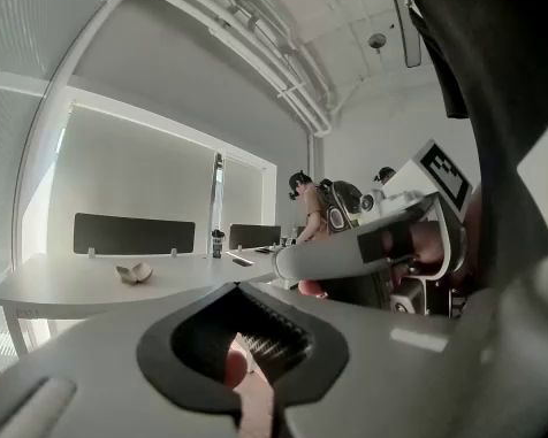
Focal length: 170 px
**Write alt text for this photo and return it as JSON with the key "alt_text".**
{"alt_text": "Wide-angle view from a gripper in a white room with long tables, dark desk dividers, covered windows and a person wearing a backpack in the background"}

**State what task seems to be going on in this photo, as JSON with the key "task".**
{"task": "using hand-held grippers to handle something at a table"}

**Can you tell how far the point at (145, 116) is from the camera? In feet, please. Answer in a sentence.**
From the look of it, the point at (145, 116) is 3.0 ft from the camera.

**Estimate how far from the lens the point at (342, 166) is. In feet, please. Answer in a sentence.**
The depth at the point at (342, 166) is 10.2 ft.

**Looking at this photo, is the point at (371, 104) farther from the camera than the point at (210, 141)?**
yes

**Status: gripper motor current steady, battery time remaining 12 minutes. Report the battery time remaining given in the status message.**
12 minutes

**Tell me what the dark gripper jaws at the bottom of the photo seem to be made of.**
They seem to be made of black plastic or rubber.

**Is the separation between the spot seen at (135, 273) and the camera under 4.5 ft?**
yes

